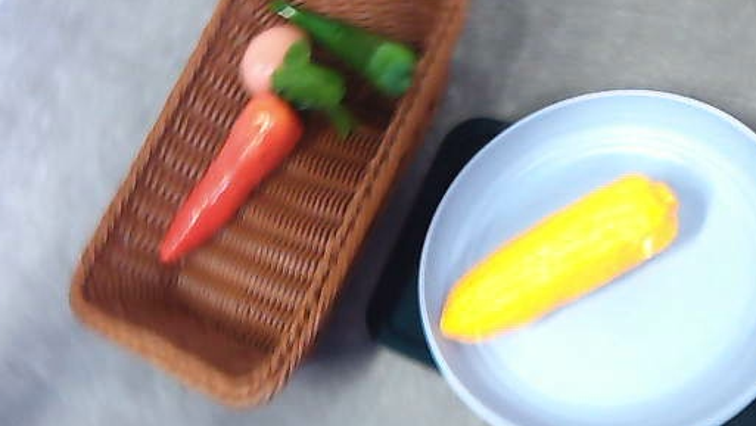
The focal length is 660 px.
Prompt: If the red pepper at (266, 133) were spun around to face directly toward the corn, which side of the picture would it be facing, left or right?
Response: right

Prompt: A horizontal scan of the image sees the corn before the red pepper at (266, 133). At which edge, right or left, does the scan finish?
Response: left

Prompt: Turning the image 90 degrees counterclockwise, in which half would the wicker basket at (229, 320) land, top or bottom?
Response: bottom

